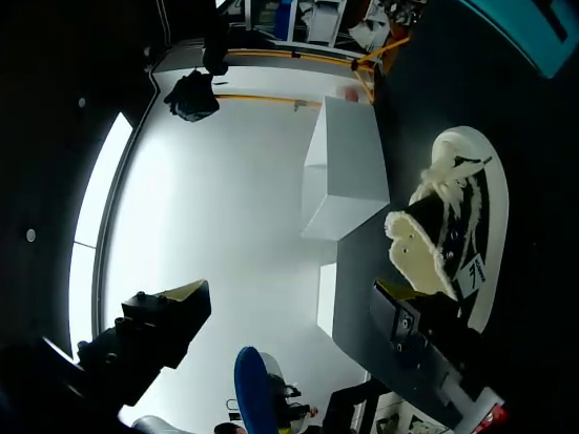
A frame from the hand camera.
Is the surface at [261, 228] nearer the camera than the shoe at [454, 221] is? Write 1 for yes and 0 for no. 0
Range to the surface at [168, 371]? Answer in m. 1.228 meters
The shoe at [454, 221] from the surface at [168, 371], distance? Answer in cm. 196.4 centimeters
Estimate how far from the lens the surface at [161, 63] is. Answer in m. 1.794 meters
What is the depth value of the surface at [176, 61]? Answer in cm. 180.3 centimeters
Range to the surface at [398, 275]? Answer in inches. 14.5 inches
